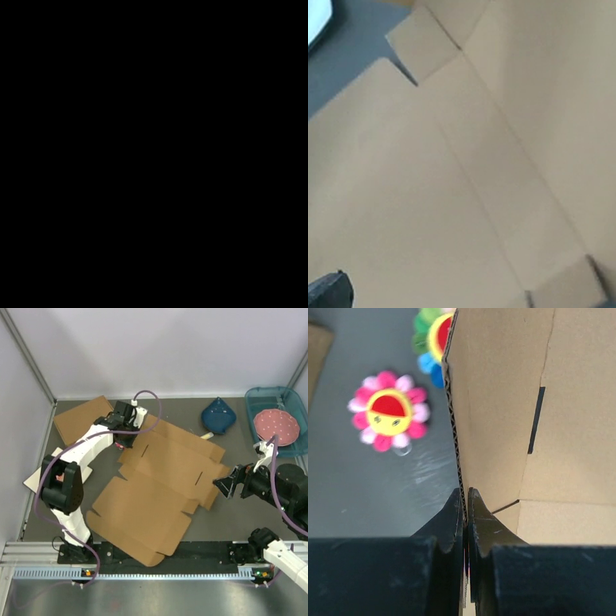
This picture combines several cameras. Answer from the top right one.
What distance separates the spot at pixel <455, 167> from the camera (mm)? about 500 mm
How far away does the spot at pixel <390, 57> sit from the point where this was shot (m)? about 0.60 m
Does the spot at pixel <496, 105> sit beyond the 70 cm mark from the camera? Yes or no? no
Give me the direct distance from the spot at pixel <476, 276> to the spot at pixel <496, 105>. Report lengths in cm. about 16 cm
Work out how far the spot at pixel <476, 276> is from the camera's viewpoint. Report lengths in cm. about 45 cm
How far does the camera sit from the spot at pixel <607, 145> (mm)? about 404 mm
